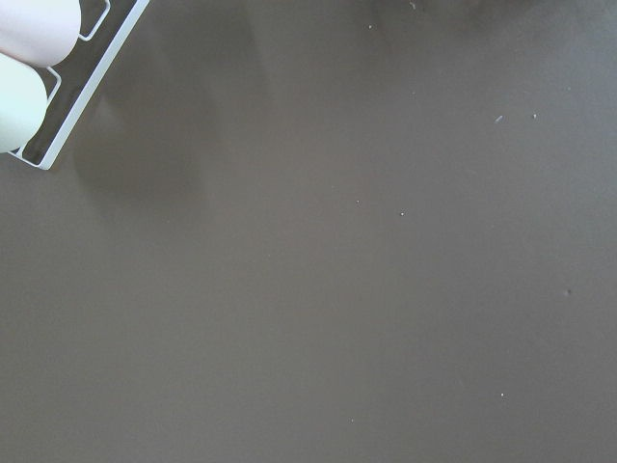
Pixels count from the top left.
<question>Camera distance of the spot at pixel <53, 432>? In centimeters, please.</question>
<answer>About 39.6 cm</answer>
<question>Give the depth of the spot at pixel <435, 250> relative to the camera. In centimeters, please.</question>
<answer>About 39.4 cm</answer>
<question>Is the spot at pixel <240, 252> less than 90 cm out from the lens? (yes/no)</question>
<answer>Yes</answer>
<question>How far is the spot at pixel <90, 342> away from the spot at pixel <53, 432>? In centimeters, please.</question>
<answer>About 8.5 cm</answer>
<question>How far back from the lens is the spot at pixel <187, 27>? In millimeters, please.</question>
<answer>About 416 mm</answer>
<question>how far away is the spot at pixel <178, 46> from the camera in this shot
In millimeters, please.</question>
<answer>About 416 mm</answer>
